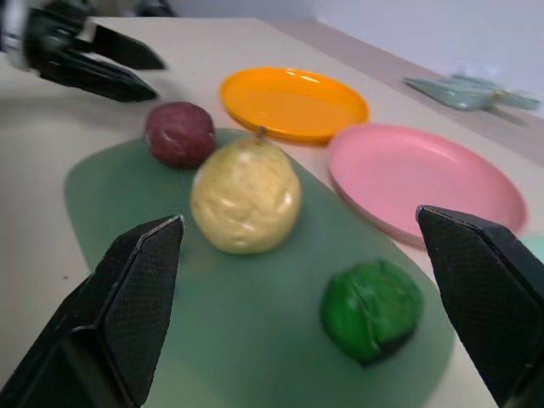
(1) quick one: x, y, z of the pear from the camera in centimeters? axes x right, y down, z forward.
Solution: (-1.2, -0.2, 19.8)
